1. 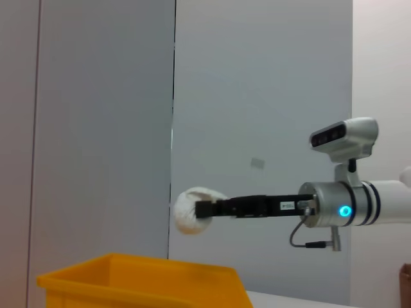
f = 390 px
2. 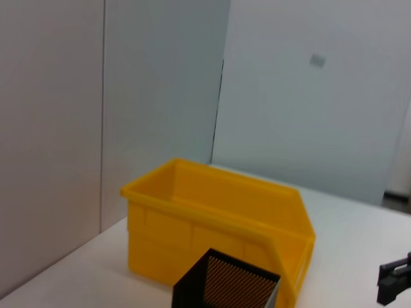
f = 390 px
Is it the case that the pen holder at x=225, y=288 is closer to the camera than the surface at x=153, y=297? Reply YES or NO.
YES
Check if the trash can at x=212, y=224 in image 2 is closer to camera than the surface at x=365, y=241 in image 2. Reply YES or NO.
YES
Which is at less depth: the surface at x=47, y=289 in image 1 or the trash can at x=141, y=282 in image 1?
The surface at x=47, y=289 in image 1, I think.
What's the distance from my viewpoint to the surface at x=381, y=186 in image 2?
87.5 cm, roughly.
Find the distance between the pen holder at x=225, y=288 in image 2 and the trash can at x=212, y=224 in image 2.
Approximately 6.8 cm.
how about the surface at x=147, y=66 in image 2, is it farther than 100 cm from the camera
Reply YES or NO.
NO
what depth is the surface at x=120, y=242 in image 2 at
Around 57.0 cm.
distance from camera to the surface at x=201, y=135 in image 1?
Around 90.4 cm.
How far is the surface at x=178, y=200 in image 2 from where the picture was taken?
Roughly 57.9 cm from the viewpoint.
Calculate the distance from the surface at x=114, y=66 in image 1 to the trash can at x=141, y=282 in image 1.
They're about 37.9 cm apart.
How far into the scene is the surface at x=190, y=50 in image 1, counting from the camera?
It's 91.9 cm away.
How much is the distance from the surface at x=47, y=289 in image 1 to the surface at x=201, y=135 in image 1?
approx 54.2 cm
